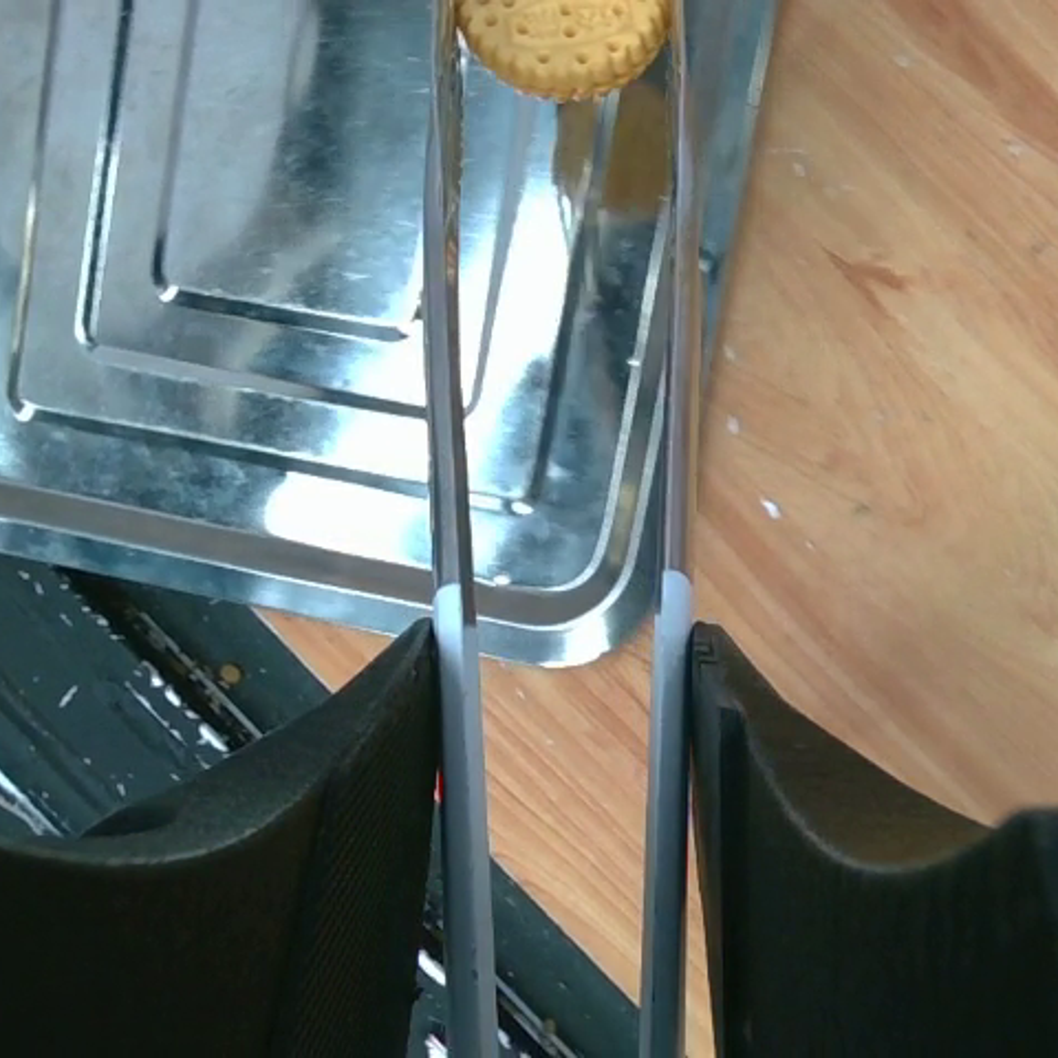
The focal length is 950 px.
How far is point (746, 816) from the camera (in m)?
0.076
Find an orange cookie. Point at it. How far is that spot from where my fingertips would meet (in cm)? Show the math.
Where the fingertips would meet: pixel (572, 648), depth ≈ 14.9 cm
Orange cookie: pixel (563, 49), depth ≈ 21.2 cm
Ahead = object depth - fingertip depth = 21.2 - 14.9 = 6.3 cm
Right of the fingertips ≈ -0.5 cm
Down from the fingertips ≈ -12.6 cm
Distance = √(ahead² + right² + down²) = √(6.3² + (-0.5)² + (-12.6)²) = 14.1 cm
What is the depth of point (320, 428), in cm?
28.9
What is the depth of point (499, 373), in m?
0.281
